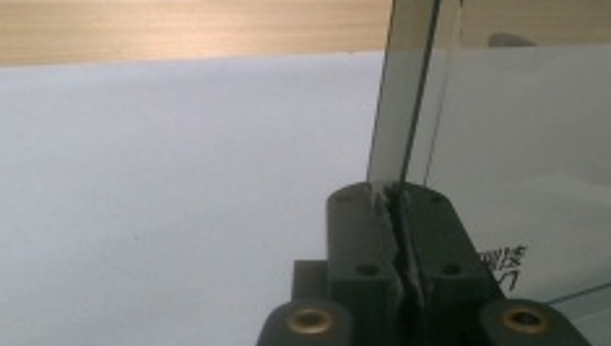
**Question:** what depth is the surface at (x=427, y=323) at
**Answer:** 0.074 m

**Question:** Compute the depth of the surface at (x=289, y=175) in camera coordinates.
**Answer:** 0.229 m

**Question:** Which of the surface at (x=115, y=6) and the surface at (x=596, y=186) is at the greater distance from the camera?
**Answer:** The surface at (x=115, y=6)

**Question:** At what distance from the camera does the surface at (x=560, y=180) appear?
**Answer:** 0.152 m

